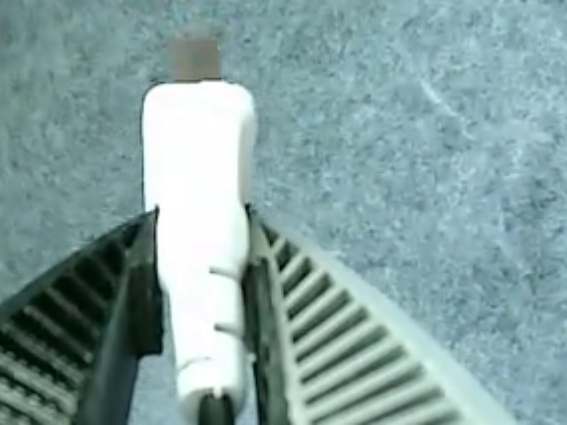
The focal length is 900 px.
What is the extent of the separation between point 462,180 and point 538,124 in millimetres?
23

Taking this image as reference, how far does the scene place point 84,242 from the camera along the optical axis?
10.28 inches

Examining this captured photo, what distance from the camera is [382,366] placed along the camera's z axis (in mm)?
101

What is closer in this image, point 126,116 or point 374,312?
point 374,312

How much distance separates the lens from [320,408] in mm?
96

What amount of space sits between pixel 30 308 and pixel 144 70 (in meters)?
0.148

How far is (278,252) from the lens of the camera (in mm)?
123

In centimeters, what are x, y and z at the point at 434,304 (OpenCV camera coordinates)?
(3.8, 2.3, 23.7)

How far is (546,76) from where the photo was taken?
221mm

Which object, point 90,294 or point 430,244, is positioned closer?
point 90,294

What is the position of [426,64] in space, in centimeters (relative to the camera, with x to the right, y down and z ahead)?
(3.6, -3.7, 22.8)

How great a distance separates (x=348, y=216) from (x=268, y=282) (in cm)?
12.4

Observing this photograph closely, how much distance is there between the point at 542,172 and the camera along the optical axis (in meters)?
0.225

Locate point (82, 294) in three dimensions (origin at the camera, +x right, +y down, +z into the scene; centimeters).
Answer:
(-2.5, 1.0, 11.4)

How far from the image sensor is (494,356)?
0.236 meters

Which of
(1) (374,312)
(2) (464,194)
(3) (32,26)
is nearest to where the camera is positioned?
(1) (374,312)

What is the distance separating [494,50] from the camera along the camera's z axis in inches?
8.79

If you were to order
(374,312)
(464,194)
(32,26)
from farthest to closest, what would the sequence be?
1. (32,26)
2. (464,194)
3. (374,312)

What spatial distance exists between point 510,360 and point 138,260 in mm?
139

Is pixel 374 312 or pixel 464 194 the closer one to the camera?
pixel 374 312

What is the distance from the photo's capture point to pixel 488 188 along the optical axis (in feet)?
0.752

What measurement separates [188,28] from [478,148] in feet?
0.272

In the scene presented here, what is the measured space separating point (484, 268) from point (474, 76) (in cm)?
4.8
